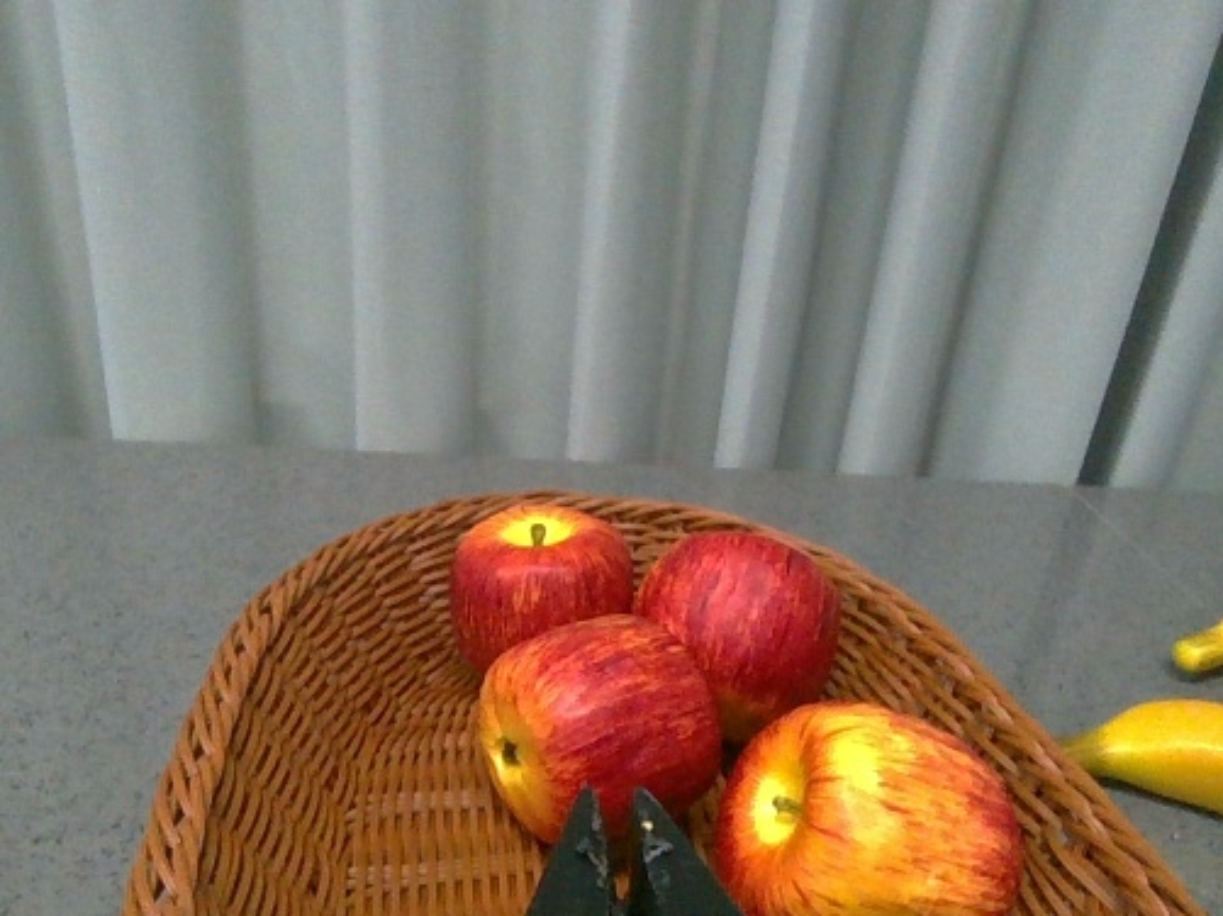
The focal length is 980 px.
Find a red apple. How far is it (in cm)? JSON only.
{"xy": [602, 707], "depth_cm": 26.8}
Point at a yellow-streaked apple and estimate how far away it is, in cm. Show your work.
Position in the image: (873, 836)
Edges: (720, 812), (1019, 872)
Apparent size = √((1019 - 720)² + (872 - 812)²) = 305 px
Physical size ≈ 7.2 cm
Depth = focal length · physical size / apparent size = 980 · 7.2 / 305 = 23.1 cm
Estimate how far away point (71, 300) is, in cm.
63.6
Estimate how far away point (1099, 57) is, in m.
0.528
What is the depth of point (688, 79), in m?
0.550
